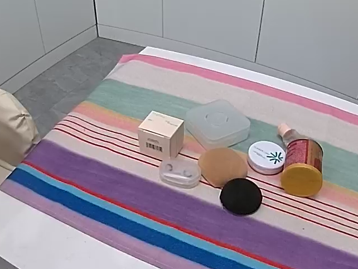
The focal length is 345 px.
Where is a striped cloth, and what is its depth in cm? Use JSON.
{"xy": [328, 244], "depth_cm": 40.8}
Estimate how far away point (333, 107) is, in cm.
59.9
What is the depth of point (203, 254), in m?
0.398
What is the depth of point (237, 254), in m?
0.399
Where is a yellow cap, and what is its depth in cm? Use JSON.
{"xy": [301, 170], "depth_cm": 42.6}
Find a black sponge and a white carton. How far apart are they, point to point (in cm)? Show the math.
Black sponge: at (240, 196), depth: about 44.3 cm
White carton: at (161, 133), depth: about 45.7 cm
Gap across the image: about 13.3 cm
Depth gap = 45.7 - 44.3 = 1.4 cm
Distance = sqrt(gap across the image^2 + depth gap^2) = sqrt(13.3^2 + 1.4^2) = 13.4 cm
